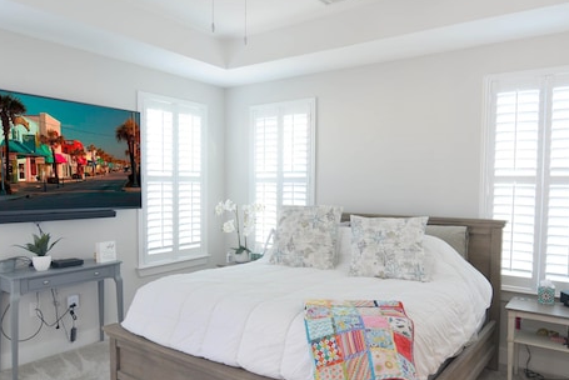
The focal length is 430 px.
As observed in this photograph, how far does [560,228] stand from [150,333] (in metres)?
2.97

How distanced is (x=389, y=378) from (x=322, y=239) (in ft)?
6.10

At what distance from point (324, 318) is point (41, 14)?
276 centimetres

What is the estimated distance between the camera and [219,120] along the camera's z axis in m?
5.12

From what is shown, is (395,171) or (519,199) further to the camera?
(395,171)

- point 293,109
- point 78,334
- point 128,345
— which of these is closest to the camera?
point 128,345

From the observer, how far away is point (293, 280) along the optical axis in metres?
2.91

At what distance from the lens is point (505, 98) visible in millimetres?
3354

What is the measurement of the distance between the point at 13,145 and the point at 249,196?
2.34 meters

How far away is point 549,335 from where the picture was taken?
296 cm

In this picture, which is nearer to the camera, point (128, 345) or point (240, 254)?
point (128, 345)

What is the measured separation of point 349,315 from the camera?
2004 mm

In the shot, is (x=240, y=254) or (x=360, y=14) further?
(x=240, y=254)

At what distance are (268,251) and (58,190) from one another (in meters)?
1.78

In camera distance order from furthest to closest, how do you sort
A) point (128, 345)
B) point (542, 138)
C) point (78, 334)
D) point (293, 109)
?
point (293, 109)
point (78, 334)
point (542, 138)
point (128, 345)

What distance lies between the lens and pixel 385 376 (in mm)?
1679

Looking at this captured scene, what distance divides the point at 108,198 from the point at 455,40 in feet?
10.6

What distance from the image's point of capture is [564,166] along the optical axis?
310 cm

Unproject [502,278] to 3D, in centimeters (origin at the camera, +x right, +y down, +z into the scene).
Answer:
(174, 70, 333)

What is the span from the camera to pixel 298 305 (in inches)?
88.5

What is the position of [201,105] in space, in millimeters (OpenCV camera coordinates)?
(-911, -932, 4880)

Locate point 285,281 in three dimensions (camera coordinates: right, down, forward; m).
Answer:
(0.01, 0.62, 2.86)

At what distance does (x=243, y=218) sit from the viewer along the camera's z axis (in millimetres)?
5045
